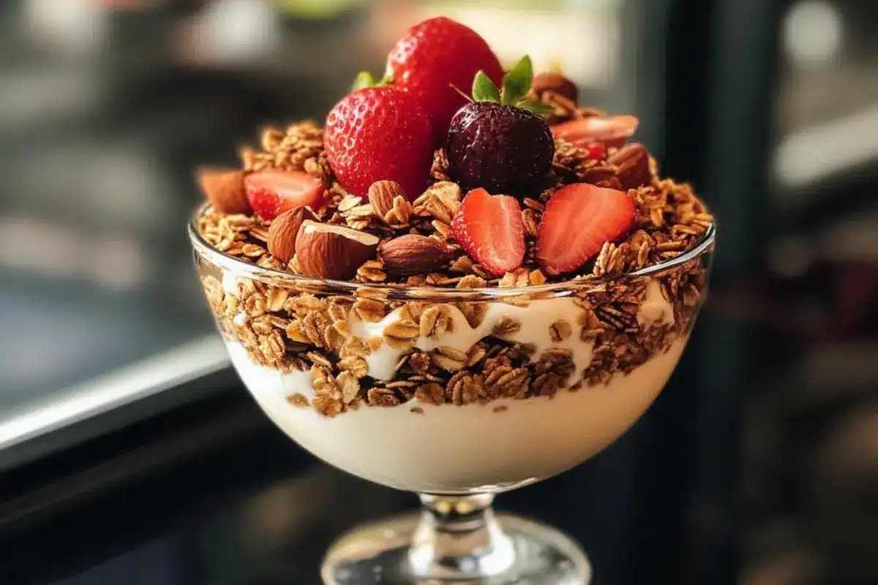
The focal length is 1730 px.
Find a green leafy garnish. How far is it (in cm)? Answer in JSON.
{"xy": [509, 88], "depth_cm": 47.0}
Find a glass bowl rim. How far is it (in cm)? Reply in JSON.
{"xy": [434, 289], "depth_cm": 41.5}
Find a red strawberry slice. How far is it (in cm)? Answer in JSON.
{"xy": [580, 225], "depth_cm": 43.6}
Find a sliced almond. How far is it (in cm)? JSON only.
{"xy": [332, 250], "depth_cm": 42.4}
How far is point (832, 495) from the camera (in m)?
0.53
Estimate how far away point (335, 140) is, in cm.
46.0
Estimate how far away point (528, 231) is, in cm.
43.7
